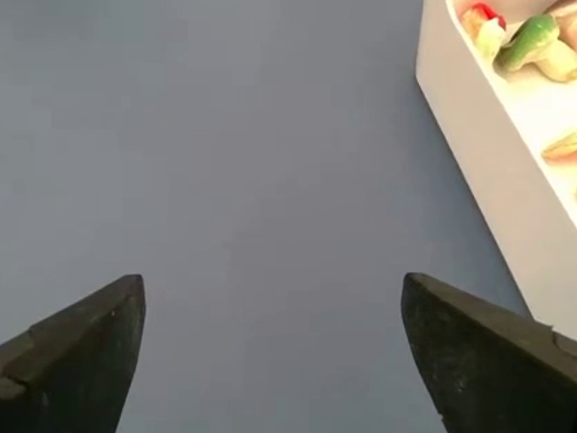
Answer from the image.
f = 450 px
With the gripper as reference, the white tray located at (569, 242) sits to the right.
Depth-wise, along the approach, the white tray located at (569, 242) lies in front of the fingers by 28 mm.
